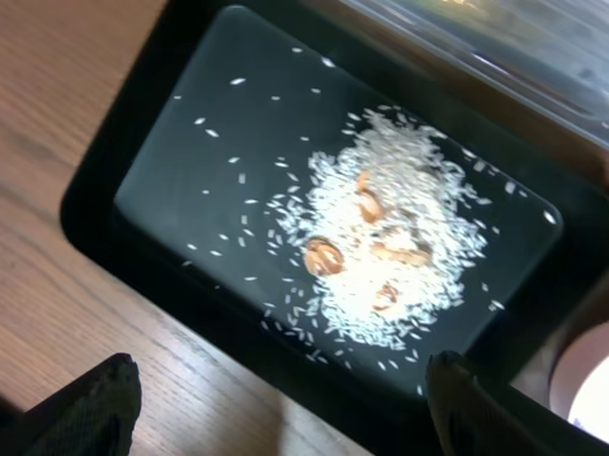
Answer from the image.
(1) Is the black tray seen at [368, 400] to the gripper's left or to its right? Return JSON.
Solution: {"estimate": "right"}
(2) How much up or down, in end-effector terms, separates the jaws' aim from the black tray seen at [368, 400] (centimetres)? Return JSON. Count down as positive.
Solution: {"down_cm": 15.1}
